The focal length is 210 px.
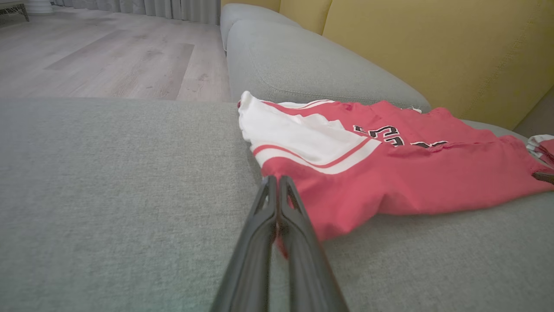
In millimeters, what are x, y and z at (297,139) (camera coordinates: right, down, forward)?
(18, -23, 185)

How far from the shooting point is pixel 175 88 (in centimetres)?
113.2

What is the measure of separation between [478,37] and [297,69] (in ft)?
1.678

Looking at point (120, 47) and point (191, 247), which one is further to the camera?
point (120, 47)

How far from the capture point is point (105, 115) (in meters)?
0.218

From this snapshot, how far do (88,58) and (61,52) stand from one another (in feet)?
0.693

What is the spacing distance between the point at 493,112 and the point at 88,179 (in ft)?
2.962

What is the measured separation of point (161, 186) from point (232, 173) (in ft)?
0.167

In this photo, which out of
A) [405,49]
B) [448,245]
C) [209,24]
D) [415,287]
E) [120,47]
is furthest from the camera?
[209,24]

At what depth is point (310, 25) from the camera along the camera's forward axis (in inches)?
58.78

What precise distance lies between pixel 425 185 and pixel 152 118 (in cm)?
27.2

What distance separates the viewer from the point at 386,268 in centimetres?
12.8

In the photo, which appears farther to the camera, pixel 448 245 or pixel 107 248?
pixel 448 245

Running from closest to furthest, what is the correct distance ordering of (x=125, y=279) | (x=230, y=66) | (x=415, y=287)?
(x=125, y=279) → (x=415, y=287) → (x=230, y=66)

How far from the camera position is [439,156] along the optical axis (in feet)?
0.714

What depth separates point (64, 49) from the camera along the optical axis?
4.262 ft

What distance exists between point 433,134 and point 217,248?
0.979ft

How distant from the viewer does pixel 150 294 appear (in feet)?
0.323

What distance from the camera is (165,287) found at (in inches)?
4.01

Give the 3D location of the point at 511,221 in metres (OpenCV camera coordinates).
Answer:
(0.214, 0.051, 0.181)

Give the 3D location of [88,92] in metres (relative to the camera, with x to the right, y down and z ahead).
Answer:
(-0.874, -0.340, 0.943)

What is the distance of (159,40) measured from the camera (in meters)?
1.807

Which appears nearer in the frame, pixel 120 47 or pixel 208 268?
pixel 208 268
